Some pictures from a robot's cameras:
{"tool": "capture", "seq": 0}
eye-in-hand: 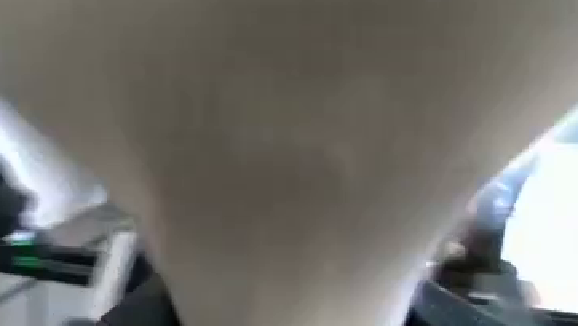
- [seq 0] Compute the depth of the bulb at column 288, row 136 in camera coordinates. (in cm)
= 5.9
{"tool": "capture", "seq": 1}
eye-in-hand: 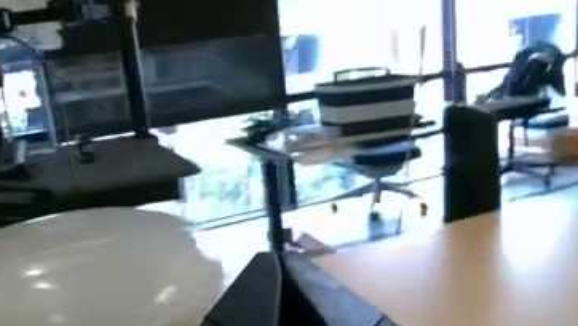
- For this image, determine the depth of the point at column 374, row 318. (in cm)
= 7.5
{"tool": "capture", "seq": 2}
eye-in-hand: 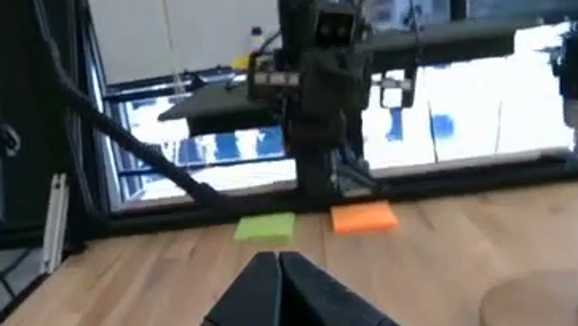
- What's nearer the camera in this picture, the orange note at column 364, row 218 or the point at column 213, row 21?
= orange note at column 364, row 218
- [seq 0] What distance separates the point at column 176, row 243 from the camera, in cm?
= 6.6
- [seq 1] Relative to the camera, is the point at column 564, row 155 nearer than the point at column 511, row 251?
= nope
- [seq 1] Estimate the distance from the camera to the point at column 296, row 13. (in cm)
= 336.9
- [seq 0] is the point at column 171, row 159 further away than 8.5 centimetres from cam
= nope
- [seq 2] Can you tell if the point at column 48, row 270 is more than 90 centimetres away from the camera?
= nope
